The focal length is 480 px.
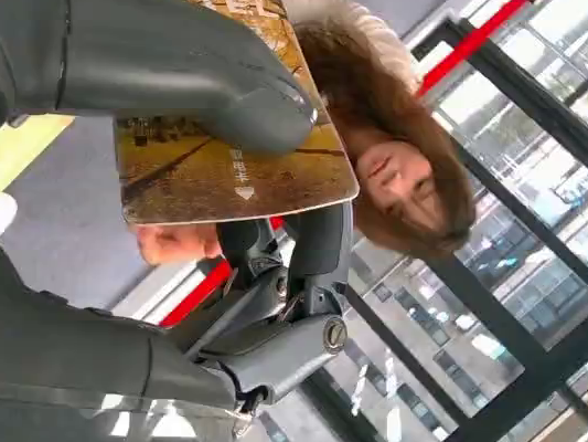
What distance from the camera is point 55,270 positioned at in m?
2.696

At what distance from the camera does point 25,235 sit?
2294 mm

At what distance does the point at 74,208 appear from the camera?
2.398m

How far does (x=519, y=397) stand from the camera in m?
2.239

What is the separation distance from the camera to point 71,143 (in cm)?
204.4

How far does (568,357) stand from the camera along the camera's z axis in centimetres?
216.5

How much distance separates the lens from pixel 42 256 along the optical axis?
2516 mm

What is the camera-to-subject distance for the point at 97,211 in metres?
2.543
